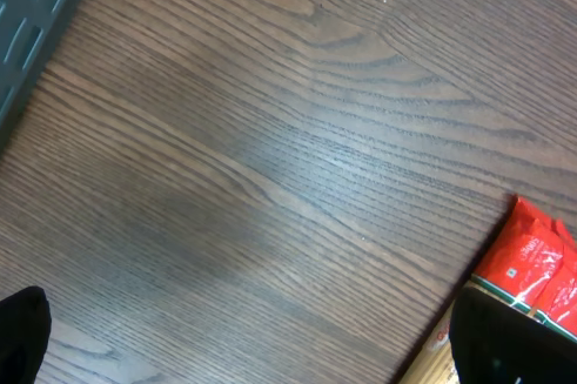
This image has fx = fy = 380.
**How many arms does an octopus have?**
An octopus has eight arms.

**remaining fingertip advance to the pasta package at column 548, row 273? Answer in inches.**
5 inches

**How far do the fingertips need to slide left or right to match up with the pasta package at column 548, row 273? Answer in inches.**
right by 8 inches

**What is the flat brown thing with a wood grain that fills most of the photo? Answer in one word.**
Table

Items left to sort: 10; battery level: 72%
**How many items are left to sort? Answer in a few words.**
10 items

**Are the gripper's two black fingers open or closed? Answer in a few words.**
They are open.

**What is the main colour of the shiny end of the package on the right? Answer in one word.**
Red

